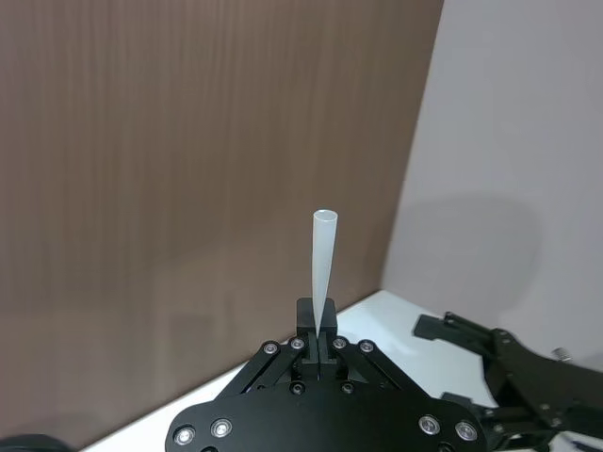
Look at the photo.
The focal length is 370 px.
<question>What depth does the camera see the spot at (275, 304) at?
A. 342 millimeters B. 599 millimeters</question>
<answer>B</answer>
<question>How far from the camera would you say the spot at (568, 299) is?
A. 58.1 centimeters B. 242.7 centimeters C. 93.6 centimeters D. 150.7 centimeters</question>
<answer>A</answer>
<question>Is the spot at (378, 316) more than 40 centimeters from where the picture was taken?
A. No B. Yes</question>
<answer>B</answer>
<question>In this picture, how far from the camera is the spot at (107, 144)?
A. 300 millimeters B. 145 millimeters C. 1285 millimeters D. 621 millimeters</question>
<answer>A</answer>
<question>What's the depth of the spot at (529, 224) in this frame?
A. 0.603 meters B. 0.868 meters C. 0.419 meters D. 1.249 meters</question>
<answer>A</answer>
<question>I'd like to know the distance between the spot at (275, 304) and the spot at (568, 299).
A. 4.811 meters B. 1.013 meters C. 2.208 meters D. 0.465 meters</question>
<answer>D</answer>
